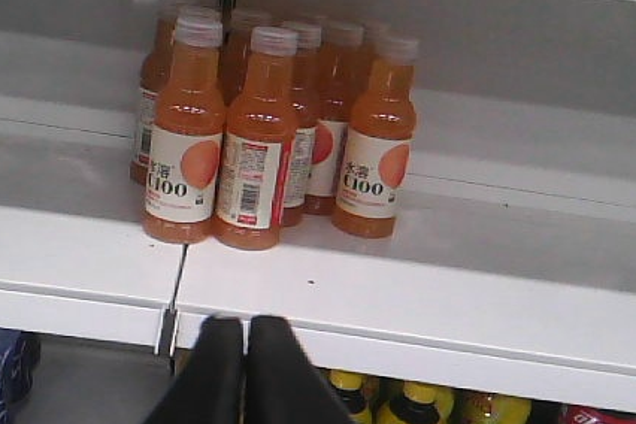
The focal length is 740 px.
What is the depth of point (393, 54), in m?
0.689
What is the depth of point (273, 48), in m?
0.625
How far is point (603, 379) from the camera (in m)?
0.575
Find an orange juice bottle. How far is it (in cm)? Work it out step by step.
Location: (263, 126)
Edges: (244, 249), (274, 28)
Size in the image = sqrt((274 - 244)^2 + (249 - 28)^2) = 223 px
Actual size ≈ 19.8 cm
Distance = focal length * actual size / size in the image = 740 * 19.8 / 223 = 65.7 cm
